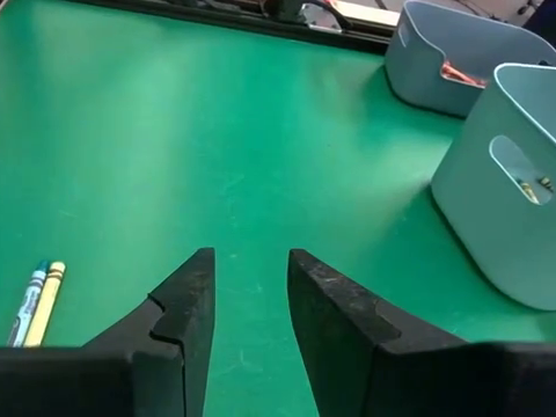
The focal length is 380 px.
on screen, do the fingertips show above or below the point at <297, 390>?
above
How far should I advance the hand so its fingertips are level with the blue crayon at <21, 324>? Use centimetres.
around 7.9 centimetres
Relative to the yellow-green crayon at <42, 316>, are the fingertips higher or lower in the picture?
higher
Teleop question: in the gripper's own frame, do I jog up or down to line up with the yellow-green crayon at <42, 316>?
down
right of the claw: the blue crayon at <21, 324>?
no
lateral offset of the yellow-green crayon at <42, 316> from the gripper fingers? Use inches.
4.6 inches to the left
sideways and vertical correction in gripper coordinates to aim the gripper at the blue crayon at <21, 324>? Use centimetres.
12.6 centimetres to the left / 8.2 centimetres down
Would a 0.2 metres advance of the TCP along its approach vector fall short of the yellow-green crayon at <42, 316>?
no
